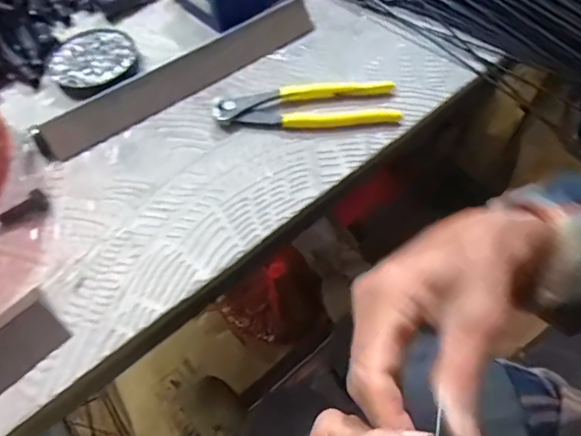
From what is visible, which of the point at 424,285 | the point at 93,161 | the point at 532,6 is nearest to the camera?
the point at 424,285

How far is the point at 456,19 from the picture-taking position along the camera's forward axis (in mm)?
472

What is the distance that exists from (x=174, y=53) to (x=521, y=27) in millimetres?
354

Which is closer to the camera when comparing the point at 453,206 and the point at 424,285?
the point at 424,285

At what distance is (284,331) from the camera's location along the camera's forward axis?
1022 millimetres

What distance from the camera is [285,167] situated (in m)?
0.391

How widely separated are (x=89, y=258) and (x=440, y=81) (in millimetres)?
354

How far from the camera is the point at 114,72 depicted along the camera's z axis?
452 millimetres

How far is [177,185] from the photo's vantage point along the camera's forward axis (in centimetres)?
38.5

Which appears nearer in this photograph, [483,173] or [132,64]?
[132,64]

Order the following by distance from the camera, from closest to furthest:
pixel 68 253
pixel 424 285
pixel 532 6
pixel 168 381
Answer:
pixel 424 285, pixel 68 253, pixel 532 6, pixel 168 381

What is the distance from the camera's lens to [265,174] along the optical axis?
1.266 ft

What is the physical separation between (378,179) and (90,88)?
30.51 inches

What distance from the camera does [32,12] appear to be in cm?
50.1

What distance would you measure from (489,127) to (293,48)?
0.629 metres

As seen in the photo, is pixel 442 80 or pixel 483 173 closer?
pixel 442 80

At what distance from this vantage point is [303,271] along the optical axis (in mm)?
1137

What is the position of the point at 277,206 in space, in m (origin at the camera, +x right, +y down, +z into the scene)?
(-0.010, -0.009, 0.368)

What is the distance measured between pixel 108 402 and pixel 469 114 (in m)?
0.973

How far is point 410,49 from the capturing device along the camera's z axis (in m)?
0.466

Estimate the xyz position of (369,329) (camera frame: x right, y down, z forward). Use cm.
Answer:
(3.5, 4.9, 20.0)

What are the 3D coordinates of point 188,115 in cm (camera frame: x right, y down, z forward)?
(-9.6, -9.7, 43.0)

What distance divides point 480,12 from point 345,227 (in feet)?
2.695
